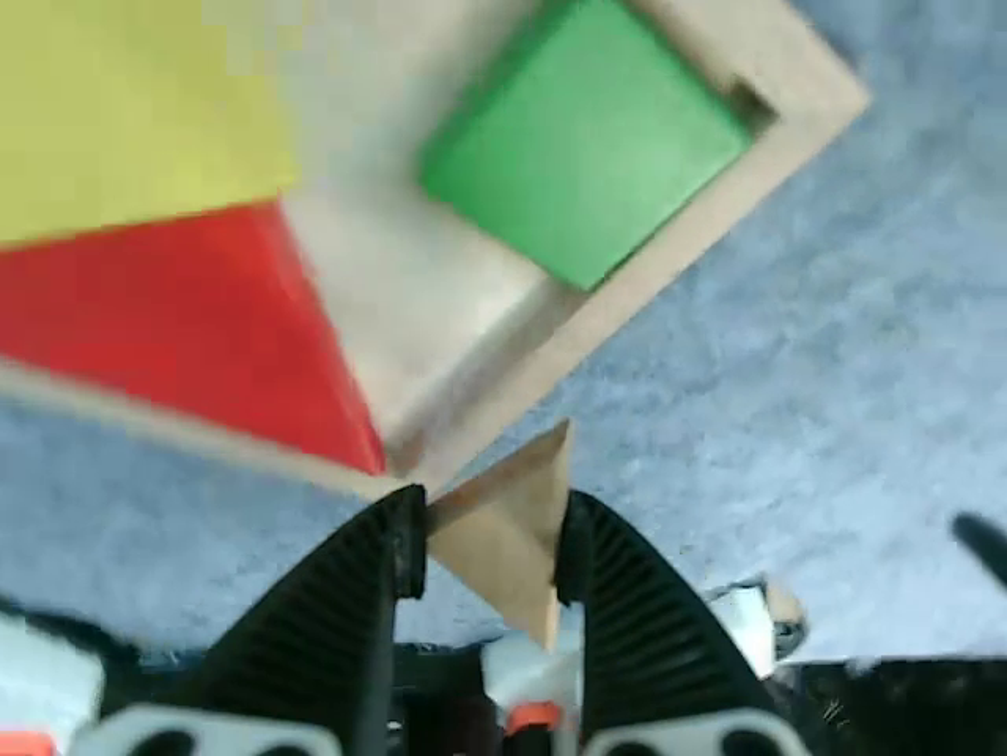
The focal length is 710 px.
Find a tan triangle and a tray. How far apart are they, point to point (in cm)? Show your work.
Tan triangle: at (507, 504), depth ≈ 11.4 cm
Tray: at (693, 237), depth ≈ 11.6 cm
Gap across the image ≈ 5.3 cm
Depth gap = 11.6 − 11.4 = 0.2 cm
Straight-line distance = √(gap across the image² + depth gap²) = √(5.3² + 0.2²) = 5.3 cm
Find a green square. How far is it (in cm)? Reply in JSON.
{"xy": [586, 139], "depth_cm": 9.9}
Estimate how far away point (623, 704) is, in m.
0.079
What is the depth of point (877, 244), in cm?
13.3
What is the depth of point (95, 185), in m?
0.096
